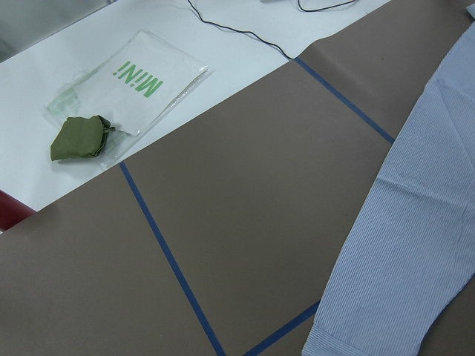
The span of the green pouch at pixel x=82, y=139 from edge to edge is 126 mm.
